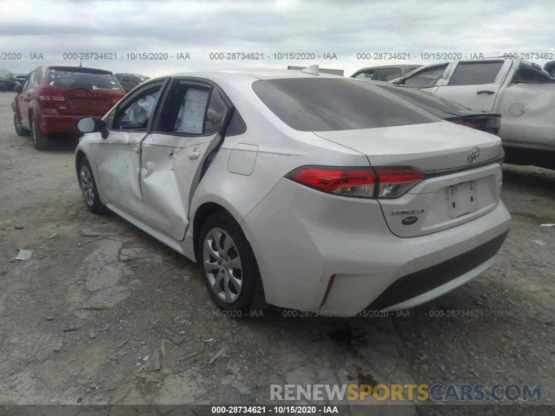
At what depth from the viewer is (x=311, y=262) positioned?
2186 millimetres

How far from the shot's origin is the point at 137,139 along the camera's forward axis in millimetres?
3664

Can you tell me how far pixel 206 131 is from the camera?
2959mm

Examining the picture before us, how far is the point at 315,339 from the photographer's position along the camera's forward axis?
8.82ft

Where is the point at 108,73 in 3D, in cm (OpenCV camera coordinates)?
(-343, -273, 908)

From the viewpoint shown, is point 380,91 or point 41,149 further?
point 41,149

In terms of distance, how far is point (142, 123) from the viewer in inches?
147

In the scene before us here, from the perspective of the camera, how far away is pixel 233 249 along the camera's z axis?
8.80 feet

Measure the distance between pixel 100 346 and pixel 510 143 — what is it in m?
5.20

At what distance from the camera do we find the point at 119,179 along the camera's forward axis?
13.1 ft

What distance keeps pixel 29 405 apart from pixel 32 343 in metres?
0.55

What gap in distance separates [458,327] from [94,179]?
142 inches

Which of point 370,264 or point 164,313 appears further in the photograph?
point 164,313

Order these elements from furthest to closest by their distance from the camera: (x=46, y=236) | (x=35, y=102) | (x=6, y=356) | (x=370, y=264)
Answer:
1. (x=35, y=102)
2. (x=46, y=236)
3. (x=6, y=356)
4. (x=370, y=264)

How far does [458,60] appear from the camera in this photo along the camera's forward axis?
6.65 m

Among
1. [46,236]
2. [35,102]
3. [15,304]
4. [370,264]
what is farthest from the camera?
[35,102]

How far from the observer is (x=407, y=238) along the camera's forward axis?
2.17m

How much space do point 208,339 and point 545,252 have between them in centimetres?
305

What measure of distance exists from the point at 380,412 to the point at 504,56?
5948 mm

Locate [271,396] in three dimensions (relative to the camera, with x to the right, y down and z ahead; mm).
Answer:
(-28, 950, 2258)

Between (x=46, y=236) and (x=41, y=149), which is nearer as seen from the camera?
(x=46, y=236)

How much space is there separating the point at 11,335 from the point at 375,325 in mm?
2241

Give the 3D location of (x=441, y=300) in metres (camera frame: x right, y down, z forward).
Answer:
(1.15, 0.64, 3.13)
